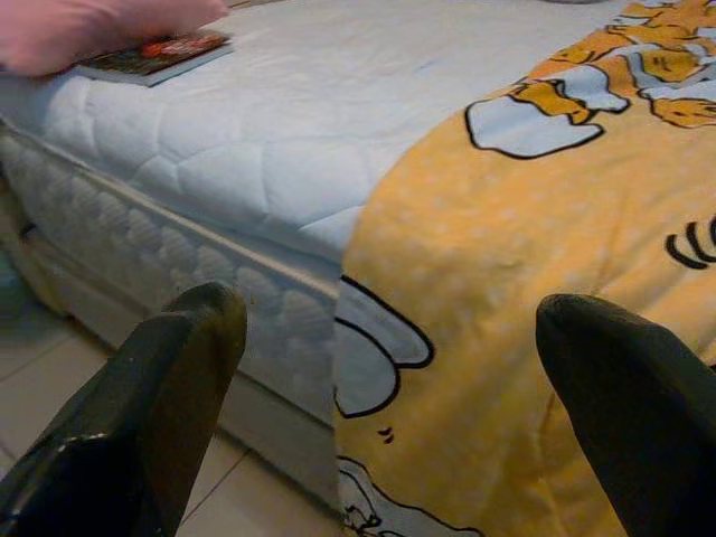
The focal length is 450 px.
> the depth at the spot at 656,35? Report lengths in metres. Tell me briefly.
Roughly 0.762 metres.
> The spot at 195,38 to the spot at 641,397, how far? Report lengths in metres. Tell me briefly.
roughly 0.884 metres
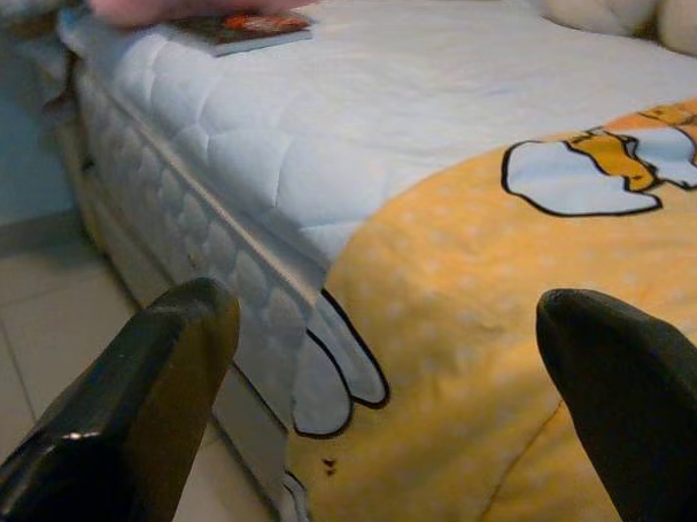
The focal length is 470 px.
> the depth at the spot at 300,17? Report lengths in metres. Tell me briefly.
Roughly 0.844 metres.
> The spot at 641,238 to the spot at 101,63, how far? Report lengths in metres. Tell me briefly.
roughly 0.781 metres
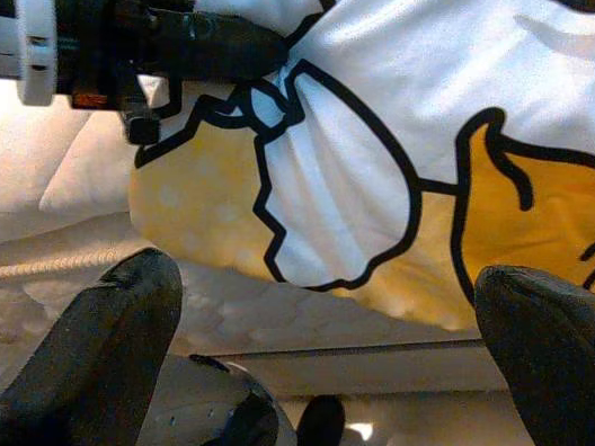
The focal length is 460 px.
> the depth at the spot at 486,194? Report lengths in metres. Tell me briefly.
Roughly 0.192 metres.
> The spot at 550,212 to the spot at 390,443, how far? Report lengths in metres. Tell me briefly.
roughly 0.576 metres
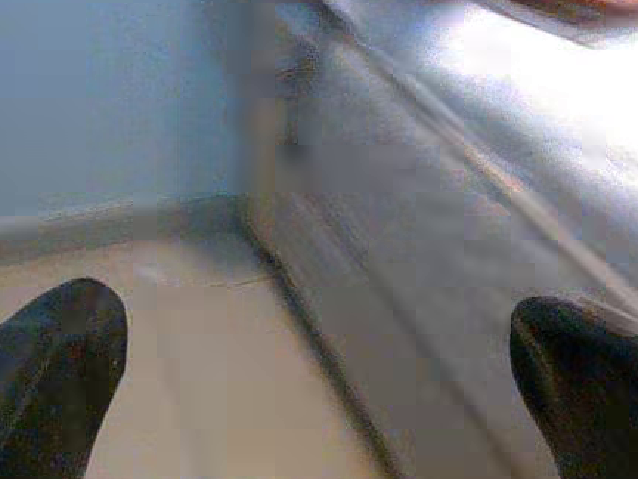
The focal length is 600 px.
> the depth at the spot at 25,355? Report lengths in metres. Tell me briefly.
Roughly 0.069 metres.
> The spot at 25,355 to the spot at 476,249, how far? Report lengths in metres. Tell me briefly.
roughly 0.592 metres
